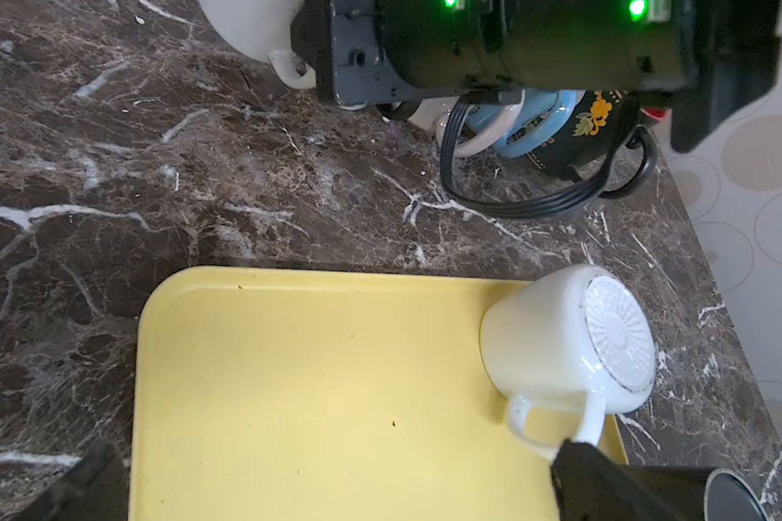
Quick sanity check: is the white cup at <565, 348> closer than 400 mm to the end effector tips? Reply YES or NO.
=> YES
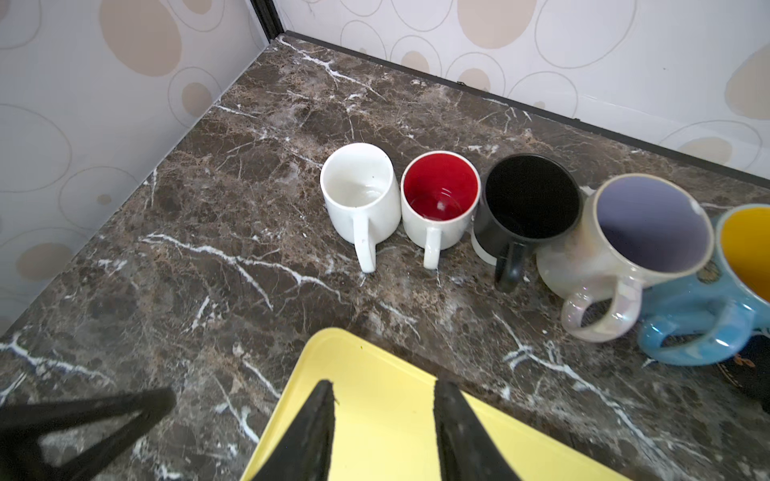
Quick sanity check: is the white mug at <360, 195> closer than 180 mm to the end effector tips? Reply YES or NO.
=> NO
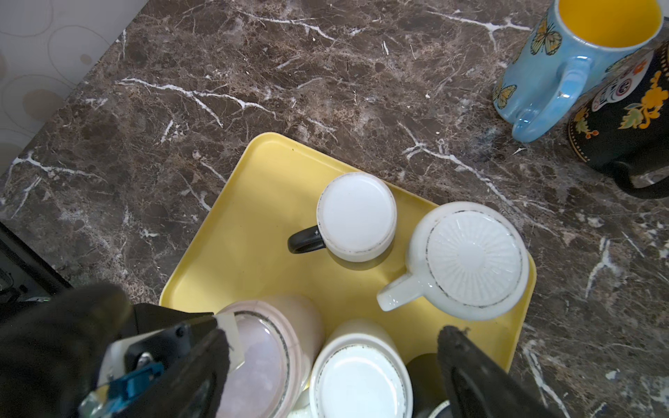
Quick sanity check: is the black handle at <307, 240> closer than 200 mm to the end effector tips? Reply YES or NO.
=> YES
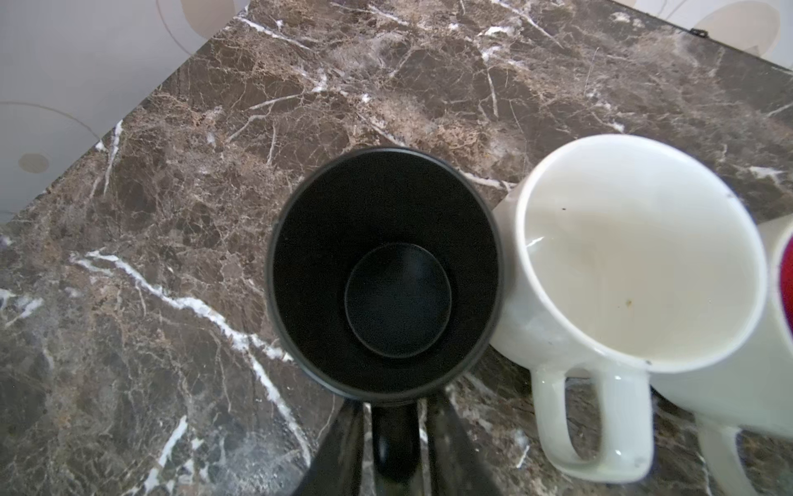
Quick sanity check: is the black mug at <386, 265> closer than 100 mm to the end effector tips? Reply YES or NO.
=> YES
